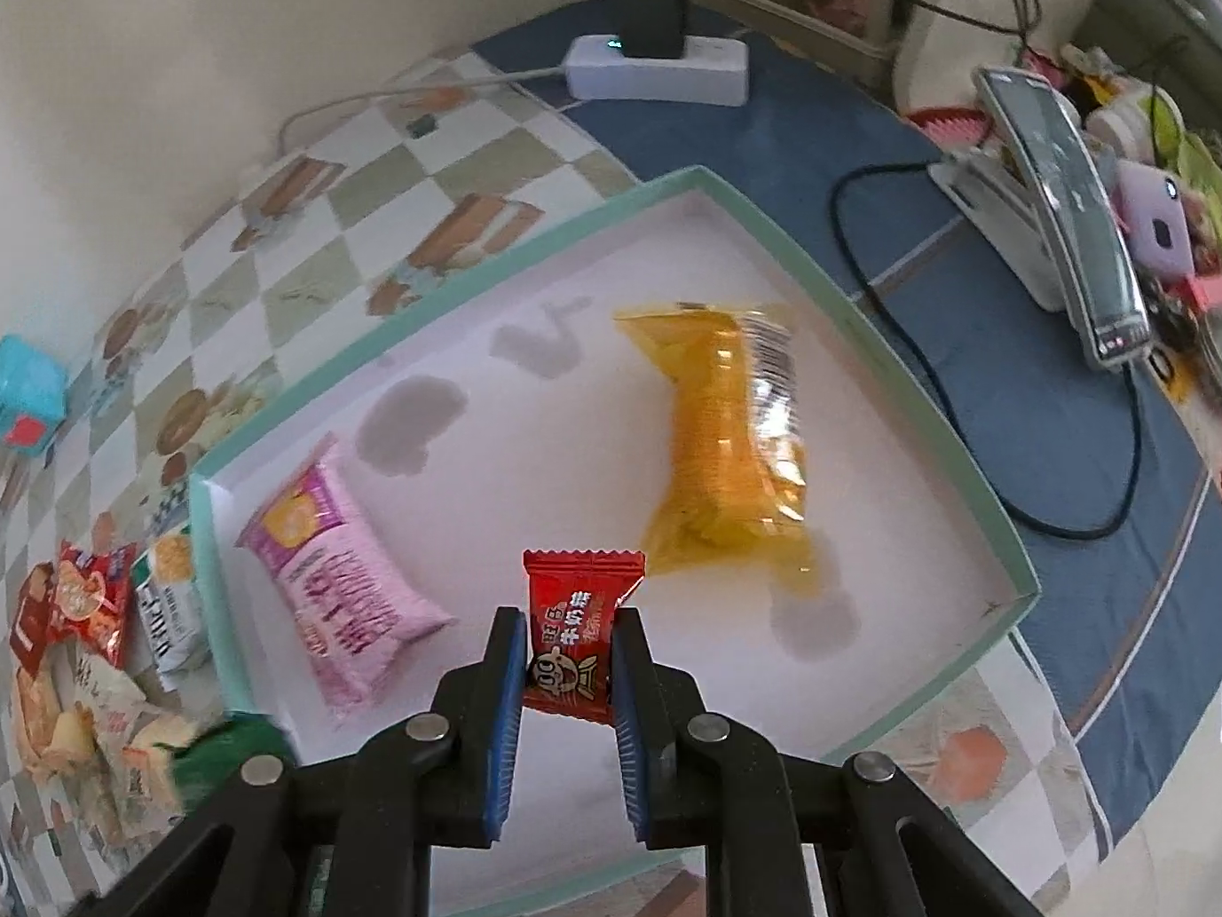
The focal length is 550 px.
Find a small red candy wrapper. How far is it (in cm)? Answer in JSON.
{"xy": [576, 619], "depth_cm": 11.8}
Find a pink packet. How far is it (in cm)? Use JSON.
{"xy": [347, 583], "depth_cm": 18.0}
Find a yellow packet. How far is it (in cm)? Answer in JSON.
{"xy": [727, 459], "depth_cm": 15.4}
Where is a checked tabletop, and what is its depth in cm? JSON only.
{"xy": [338, 246], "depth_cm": 29.9}
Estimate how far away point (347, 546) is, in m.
0.189
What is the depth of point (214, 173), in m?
0.341
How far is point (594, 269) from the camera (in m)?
0.245
